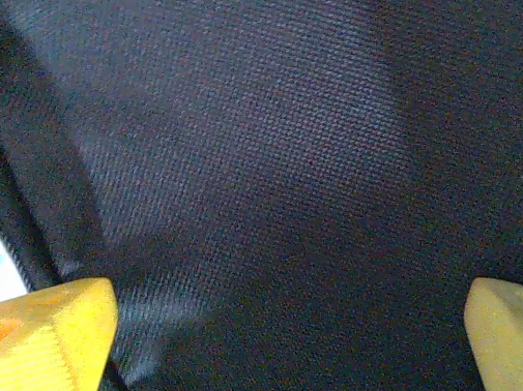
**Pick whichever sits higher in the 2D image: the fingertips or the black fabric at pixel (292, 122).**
the black fabric at pixel (292, 122)

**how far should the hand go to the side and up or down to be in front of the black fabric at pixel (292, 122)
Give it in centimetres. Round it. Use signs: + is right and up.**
(0, 4)

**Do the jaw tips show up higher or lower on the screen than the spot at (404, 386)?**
higher

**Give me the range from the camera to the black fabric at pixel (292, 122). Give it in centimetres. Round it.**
10

